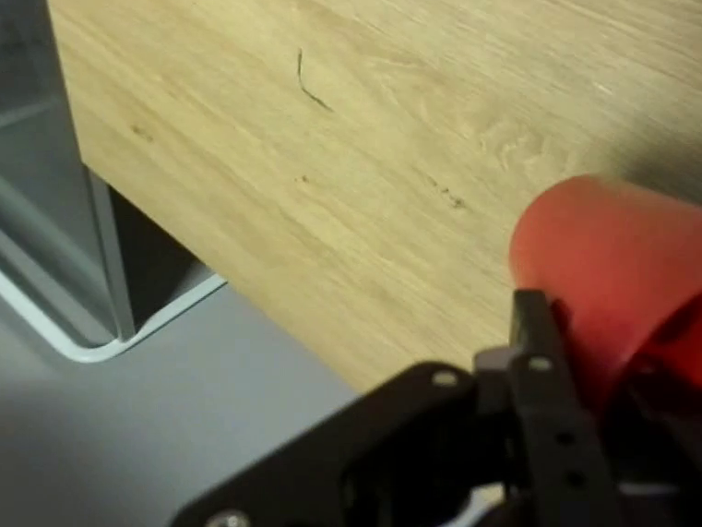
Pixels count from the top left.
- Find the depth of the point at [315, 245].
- The point at [315, 245] sits about 0.529 metres away.
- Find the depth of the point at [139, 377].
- The point at [139, 377] sits about 1.101 metres away.
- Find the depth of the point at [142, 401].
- The point at [142, 401] sits about 1.080 metres away.
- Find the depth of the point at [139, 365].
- The point at [139, 365] sits about 1.112 metres away.
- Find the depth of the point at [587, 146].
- The point at [587, 146] sits about 0.322 metres away.
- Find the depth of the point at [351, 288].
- The point at [351, 288] sits about 0.526 metres away.
